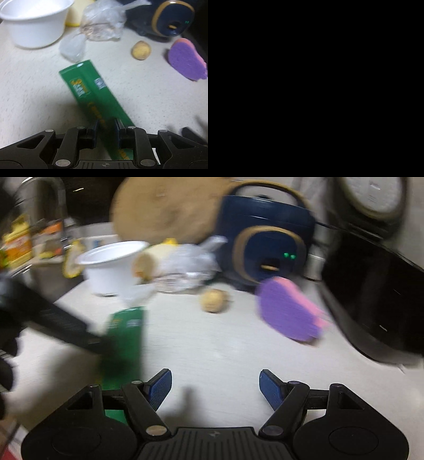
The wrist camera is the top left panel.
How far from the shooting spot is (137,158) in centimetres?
6.4

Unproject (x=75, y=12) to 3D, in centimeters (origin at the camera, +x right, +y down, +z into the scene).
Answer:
(-6.4, -16.5, 29.8)

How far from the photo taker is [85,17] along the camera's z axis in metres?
0.273

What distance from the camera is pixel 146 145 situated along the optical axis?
75 mm

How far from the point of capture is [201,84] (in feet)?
1.035

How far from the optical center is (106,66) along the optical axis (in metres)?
0.262

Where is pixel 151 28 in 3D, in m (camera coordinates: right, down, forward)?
(0.115, -0.136, 0.315)

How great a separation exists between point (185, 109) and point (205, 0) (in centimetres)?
43.8

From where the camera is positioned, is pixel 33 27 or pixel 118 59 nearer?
pixel 33 27

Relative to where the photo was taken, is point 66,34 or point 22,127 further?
point 66,34

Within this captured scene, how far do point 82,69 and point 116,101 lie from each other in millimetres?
75

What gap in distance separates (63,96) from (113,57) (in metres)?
0.131

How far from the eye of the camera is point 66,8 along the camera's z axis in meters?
0.203

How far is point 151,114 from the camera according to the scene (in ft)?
0.737

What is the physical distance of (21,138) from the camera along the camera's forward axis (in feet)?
0.502

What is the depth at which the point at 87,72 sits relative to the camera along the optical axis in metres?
0.225

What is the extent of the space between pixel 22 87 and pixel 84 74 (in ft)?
0.328

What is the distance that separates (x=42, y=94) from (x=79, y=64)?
7.6 centimetres

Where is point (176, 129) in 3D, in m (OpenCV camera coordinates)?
(0.125, 0.078, 0.218)

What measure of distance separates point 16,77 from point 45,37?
8.5 centimetres

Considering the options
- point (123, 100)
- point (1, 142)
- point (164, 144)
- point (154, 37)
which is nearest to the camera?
point (164, 144)

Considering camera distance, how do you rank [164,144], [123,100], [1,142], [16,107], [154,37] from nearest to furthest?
1. [164,144]
2. [1,142]
3. [16,107]
4. [123,100]
5. [154,37]

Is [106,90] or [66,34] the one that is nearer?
[106,90]
